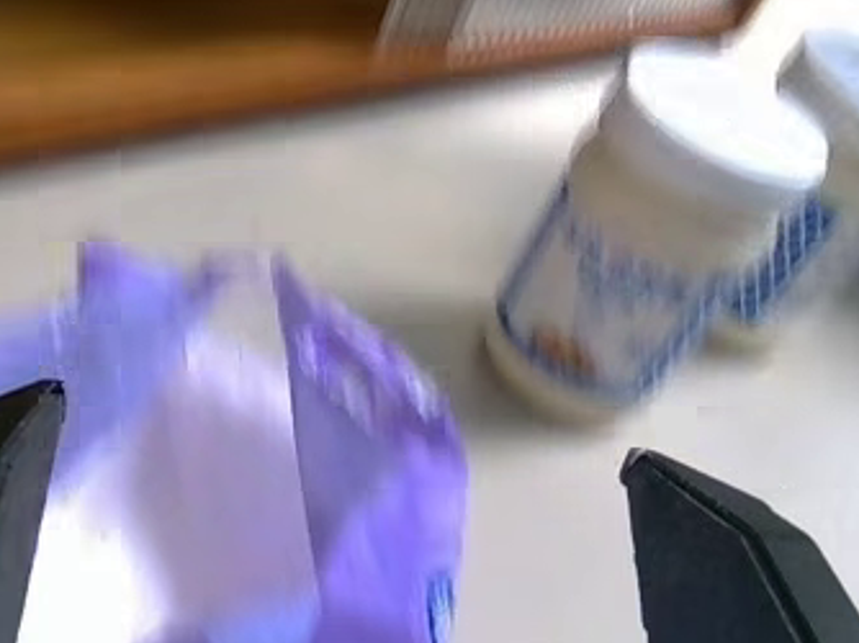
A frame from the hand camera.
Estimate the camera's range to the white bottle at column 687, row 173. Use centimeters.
24.3 cm
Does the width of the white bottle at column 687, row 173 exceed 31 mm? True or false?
true
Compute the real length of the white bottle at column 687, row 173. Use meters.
0.106 m
